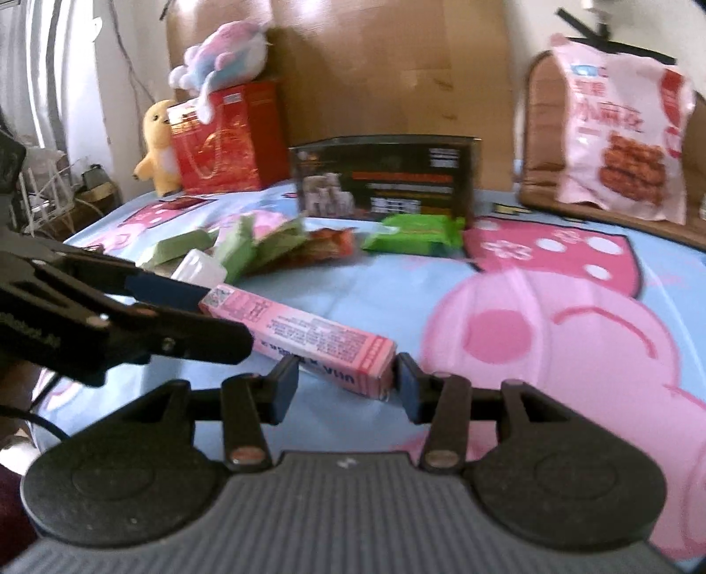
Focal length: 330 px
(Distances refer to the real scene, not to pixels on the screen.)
* **Distance (point [490, 191], point [317, 217]):** 0.251 meters.
* **depth reading for point [349, 16]:** 0.410 meters.
* **camera proximity point [485, 194] vs point [222, 353]:** Point [222, 353].
* **point [404, 459]-point [358, 568] closer to camera:** Point [358, 568].
* **true distance point [404, 459] to point [349, 16]:** 0.592 meters.
* **point [490, 191] distance from lens:** 0.425 meters.
* **range to point [317, 217]:** 0.372 meters.
